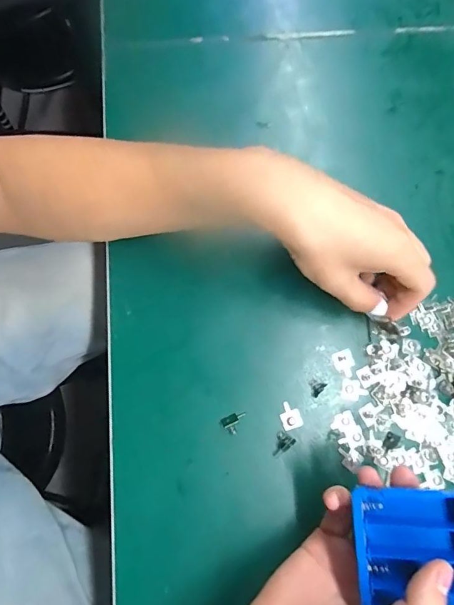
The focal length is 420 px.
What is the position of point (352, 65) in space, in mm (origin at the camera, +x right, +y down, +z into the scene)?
(116, -218, 377)

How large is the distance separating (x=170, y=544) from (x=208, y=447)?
0.234 ft

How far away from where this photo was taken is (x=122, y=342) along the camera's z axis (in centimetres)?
33.1

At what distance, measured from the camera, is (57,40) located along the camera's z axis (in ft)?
2.446

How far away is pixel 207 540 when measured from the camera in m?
0.305

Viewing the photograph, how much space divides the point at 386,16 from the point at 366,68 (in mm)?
59

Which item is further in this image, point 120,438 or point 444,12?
point 444,12

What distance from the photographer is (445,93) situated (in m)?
0.374

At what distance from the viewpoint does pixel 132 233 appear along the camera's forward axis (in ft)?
1.048

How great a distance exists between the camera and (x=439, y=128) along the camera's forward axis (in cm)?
36.6

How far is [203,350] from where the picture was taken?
330mm

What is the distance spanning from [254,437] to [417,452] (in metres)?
0.124

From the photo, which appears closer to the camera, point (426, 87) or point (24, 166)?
point (24, 166)

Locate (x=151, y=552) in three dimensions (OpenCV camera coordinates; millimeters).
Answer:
(-53, 178, 301)

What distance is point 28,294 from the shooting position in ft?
1.435

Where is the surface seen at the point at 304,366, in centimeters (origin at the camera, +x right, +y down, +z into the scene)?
(6.1, 5.0, 32.4)

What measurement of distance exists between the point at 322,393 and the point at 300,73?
0.922 feet

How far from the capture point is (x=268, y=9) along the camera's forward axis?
1.264ft

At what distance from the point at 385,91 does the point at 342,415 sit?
29.0 cm

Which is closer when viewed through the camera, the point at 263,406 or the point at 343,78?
the point at 263,406
